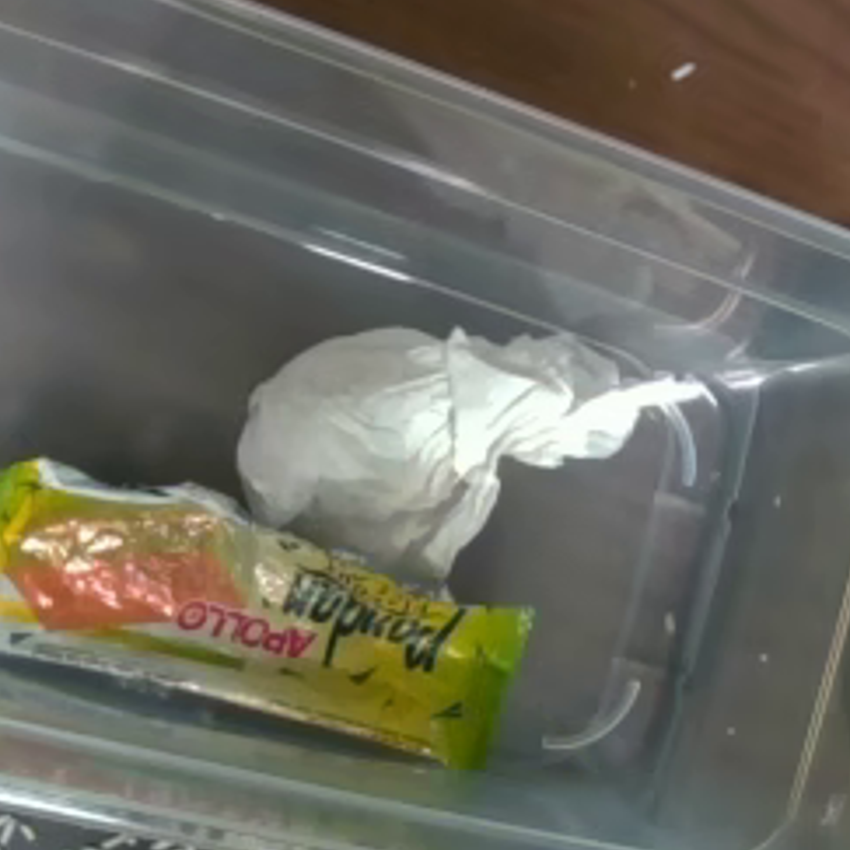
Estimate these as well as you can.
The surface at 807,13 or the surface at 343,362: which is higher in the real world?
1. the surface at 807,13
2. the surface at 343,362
2

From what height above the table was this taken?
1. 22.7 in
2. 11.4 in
2

